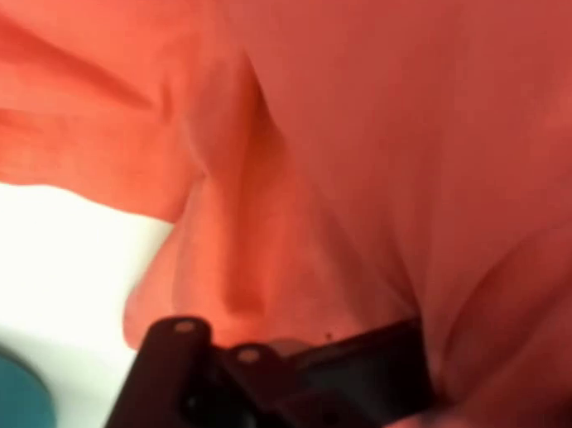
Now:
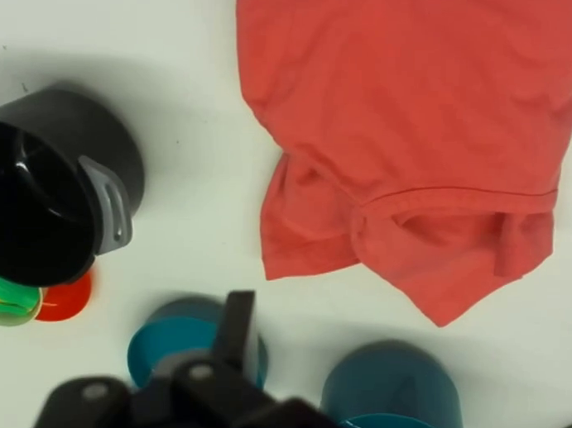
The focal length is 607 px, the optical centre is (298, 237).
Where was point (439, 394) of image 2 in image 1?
[5, 421]
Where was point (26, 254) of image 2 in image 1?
out of view
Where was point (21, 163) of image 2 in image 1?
out of view
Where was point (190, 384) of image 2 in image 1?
on the gripper
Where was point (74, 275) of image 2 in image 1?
out of view
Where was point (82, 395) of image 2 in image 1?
on the gripper
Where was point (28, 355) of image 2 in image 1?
out of view
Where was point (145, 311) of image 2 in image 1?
out of view
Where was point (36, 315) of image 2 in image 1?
out of view
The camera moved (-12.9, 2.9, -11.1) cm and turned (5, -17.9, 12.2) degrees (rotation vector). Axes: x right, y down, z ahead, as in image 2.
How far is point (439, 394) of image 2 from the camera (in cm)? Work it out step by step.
In image 1: (5, 421)
Lens distortion: small
Corrected for the turn = (5, 421) rotated by (-5, 17.9, -12.2) degrees = (254, 498)
Shift in x = 254 - 439 = -185 px
Pixels from centre = 254 - 298 = -44 px
Depth = (focal length * move right - pixels from centre * move ahead) / shift = (607 * (-12.9) - (-44) * (-11.1)) / (-185) = (-7830.3 - 488.4) / (-185) = -8318.7 / (-185) = 45.0 cm
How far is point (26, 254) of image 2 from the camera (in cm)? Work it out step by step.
In image 1: out of view, so can't triangulate
Estimated depth ≈ 41.3 cm
